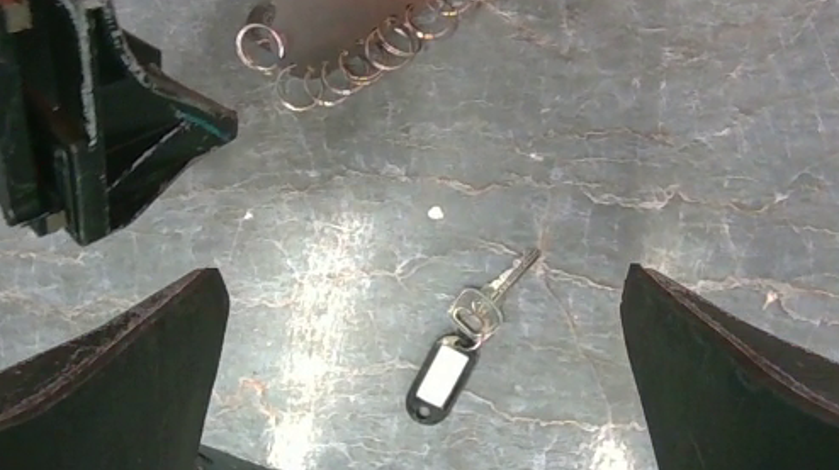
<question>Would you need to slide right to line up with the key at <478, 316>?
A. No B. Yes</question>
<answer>B</answer>
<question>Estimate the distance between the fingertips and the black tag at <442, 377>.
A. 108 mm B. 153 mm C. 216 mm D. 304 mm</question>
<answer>C</answer>
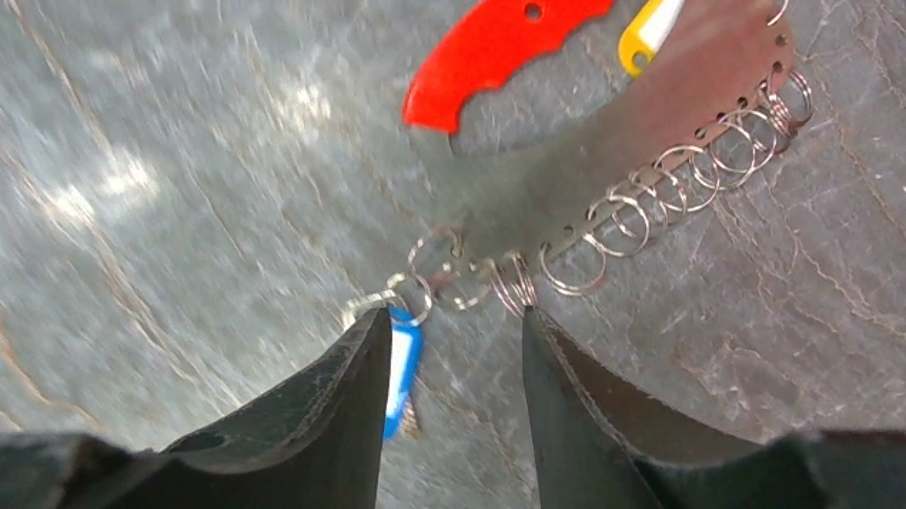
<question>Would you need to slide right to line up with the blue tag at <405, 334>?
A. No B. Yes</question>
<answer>A</answer>
